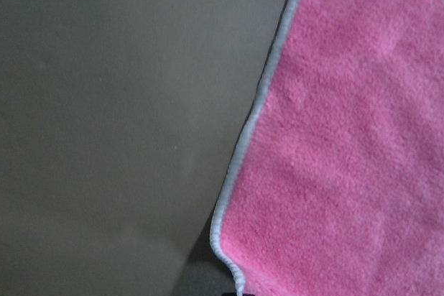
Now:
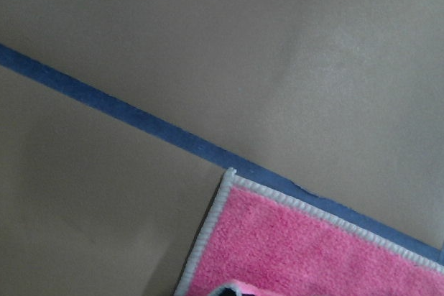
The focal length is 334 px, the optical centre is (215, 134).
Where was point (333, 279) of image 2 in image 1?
[419, 38]
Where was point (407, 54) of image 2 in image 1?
out of view
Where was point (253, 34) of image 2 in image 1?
out of view
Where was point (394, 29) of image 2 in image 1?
out of view
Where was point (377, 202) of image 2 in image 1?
out of view
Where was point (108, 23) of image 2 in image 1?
out of view
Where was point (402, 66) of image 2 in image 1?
out of view
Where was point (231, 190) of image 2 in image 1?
out of view
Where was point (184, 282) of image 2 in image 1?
[282, 40]
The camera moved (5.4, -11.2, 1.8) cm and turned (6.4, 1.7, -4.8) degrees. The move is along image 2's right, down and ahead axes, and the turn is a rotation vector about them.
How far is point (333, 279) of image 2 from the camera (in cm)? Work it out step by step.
Match in image 1: (419, 38)
Lens distortion: small
Corrected for the turn = (419, 38) rotated by (-6.4, -1.7, 4.8) degrees = (407, 95)
Parallax in y = 95 - 279 = -184 px
Pixels from centre = 95 - 134 = -39 px
Depth = (focal length * move down - pixels from centre * move ahead) / parallax = (334 * (-11.2) - (-39) * 1.8) / (-184) = (-3740.8 - (-70.2)) / (-184) = -3670.6 / (-184) = 19.9 cm
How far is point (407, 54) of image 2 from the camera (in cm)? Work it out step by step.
Match in image 1: out of view, so can't triangulate
Estimated depth: about 22.2 cm
